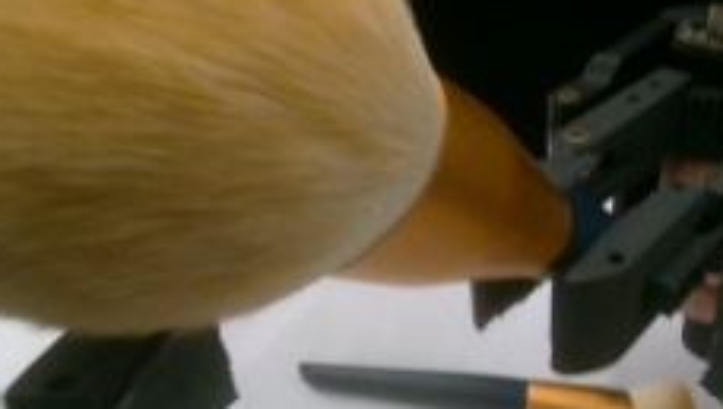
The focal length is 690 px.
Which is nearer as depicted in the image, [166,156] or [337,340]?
[166,156]

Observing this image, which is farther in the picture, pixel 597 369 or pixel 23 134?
pixel 597 369

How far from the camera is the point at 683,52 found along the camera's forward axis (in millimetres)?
181

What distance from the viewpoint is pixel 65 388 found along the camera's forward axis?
66mm

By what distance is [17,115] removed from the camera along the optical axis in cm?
5.4

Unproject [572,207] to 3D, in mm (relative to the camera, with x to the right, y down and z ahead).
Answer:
(38, 1, 123)

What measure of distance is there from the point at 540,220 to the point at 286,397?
0.208 meters

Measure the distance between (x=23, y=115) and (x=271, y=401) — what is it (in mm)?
250

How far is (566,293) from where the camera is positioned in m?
0.114

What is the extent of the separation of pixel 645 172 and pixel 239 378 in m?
0.194

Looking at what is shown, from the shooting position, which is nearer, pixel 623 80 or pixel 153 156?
pixel 153 156

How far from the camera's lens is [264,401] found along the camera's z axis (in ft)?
0.943

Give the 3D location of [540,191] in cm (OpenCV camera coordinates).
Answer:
(2.8, -0.2, 10.8)

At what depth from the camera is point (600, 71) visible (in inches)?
7.43

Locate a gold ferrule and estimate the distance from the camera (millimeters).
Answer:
(474, 207), 91 millimeters

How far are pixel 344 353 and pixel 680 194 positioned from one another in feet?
0.706

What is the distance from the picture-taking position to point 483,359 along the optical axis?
327 millimetres

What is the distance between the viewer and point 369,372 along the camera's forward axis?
11.62 inches

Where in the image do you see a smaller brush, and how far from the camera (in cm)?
(505,397), 28.7 cm
